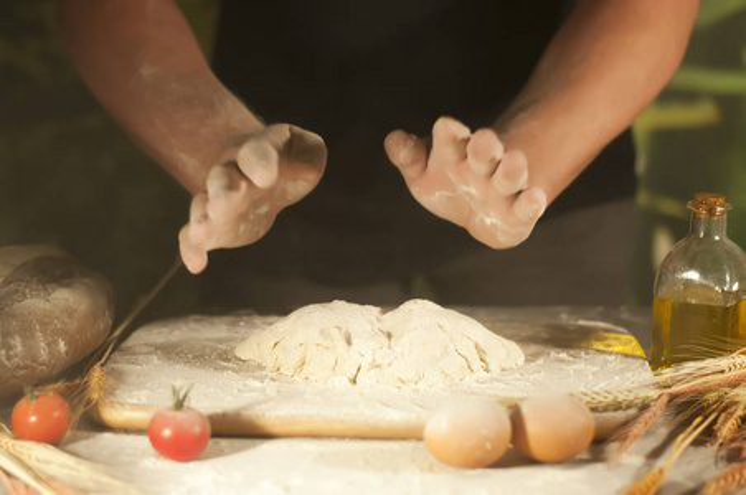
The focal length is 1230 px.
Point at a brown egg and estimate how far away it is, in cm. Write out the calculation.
Location: (469, 433)
Edge pixels: (424, 439), (509, 428)
Size in pixels = sqrt((509 - 424)**2 + (439 - 428)**2) = 86 px
Real size ~ 5.1 cm
Depth = focal length * real size / size in pixels = 1230 * 5.1 / 86 = 72.9 cm
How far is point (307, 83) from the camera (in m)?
1.144
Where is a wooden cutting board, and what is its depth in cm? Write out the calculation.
Location: (347, 408)
Edge pixels: (104, 393), (644, 363)
Size in pixels = sqrt((644 - 104)**2 + (393 - 363)**2) = 541 px
Real size ~ 38.2 cm
Depth = focal length * real size / size in pixels = 1230 * 38.2 / 541 = 86.9 cm
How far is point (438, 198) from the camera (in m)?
0.923
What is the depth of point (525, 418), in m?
0.759
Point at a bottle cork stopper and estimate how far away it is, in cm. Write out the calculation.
Location: (708, 205)
Edge pixels: (687, 203), (730, 207)
Size in pixels = sqrt((730 - 687)**2 + (207 - 203)**2) = 43 px
Real size ~ 3.1 cm
Depth = focal length * real size / size in pixels = 1230 * 3.1 / 43 = 88.7 cm
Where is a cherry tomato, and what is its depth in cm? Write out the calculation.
Location: (179, 431)
Edge pixels: (160, 410), (198, 454)
Size in pixels = sqrt((198 - 160)**2 + (454 - 410)**2) = 58 px
Real size ~ 3.6 cm
Depth = focal length * real size / size in pixels = 1230 * 3.6 / 58 = 76.3 cm
